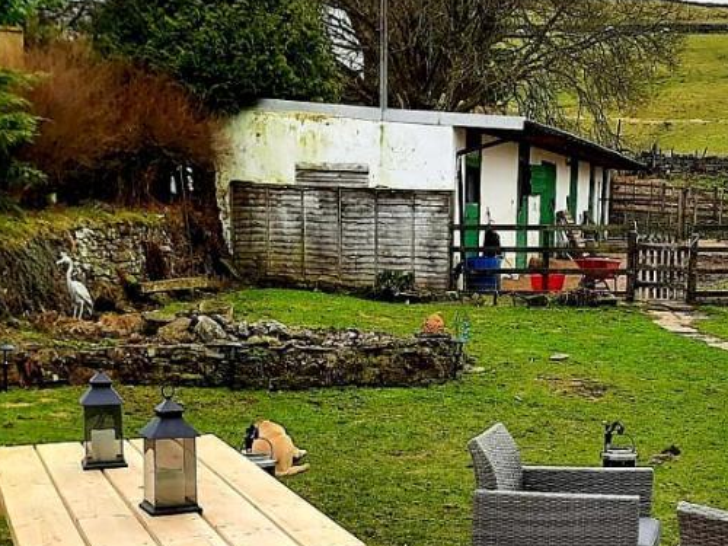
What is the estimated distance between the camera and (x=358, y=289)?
58.2 ft

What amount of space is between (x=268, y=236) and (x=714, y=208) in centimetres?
1667

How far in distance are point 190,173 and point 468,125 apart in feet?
15.2

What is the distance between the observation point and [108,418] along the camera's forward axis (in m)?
4.03

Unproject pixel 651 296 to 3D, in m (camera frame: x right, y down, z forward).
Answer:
(4.70, 0.38, 18.43)

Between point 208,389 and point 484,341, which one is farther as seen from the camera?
point 484,341

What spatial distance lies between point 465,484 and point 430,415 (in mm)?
2046

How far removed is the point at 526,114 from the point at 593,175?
2.13 m

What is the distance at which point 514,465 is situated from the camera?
16.6 ft

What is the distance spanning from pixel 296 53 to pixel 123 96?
149 inches

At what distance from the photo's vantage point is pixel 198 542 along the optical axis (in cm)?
310

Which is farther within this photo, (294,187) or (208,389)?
(294,187)

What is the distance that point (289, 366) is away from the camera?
10.3 meters

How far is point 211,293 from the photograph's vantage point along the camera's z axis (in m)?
16.3

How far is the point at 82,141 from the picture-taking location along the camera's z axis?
15.6 m

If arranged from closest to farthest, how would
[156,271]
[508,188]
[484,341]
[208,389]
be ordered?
1. [208,389]
2. [484,341]
3. [156,271]
4. [508,188]

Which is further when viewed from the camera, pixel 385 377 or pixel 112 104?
pixel 112 104

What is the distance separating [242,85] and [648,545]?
14989 mm

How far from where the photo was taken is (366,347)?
1059 centimetres

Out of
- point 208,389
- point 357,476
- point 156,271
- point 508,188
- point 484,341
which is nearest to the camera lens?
point 357,476

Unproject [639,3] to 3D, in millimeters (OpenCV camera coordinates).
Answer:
(6490, -6255, 27178)

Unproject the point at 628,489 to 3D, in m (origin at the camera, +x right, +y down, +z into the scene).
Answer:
(1.20, 0.98, 5.03)

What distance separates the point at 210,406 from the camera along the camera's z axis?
9.34m
